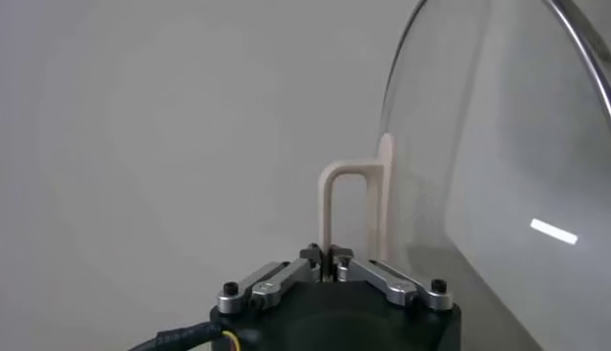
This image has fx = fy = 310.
Seen from the camera, the spot at pixel x=394, y=36 lies at a depth of twenty-one inches.
The spot at pixel x=86, y=168 has a depth from the camera of twenty-four inches.
The depth gap between the spot at pixel x=494, y=135 and the farther spot at pixel x=347, y=215 is six inches.
